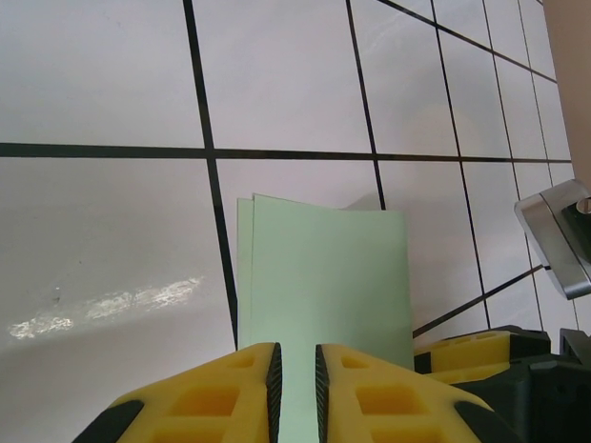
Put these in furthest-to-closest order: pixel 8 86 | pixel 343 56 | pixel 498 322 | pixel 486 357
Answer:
pixel 498 322 > pixel 343 56 > pixel 486 357 > pixel 8 86

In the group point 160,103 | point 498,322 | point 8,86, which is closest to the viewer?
point 8,86

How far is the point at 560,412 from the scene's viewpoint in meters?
0.122

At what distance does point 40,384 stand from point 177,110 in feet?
0.311

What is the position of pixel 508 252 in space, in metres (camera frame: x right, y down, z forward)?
(0.173, 0.026, 0.305)

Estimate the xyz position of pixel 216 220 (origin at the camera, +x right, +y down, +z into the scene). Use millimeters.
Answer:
(-29, 0, 140)

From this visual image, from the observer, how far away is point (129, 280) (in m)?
0.117

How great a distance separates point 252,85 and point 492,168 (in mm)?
232

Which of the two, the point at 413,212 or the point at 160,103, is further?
the point at 413,212

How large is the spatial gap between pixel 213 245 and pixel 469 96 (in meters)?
0.255

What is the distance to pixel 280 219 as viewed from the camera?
0.159 meters

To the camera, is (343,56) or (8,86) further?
(343,56)

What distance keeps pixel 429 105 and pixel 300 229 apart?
5.87 inches

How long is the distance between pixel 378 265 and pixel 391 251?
1.4 centimetres

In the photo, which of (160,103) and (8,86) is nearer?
(8,86)

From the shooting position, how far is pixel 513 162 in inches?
13.37

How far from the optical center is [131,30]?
0.420ft

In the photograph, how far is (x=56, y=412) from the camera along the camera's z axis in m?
0.101

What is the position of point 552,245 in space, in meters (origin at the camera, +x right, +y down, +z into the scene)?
(0.094, 0.009, 0.137)

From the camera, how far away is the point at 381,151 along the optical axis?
0.693 ft

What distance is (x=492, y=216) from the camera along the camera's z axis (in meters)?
0.294

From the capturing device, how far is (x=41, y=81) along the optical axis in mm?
109

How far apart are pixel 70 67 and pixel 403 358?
0.194 meters
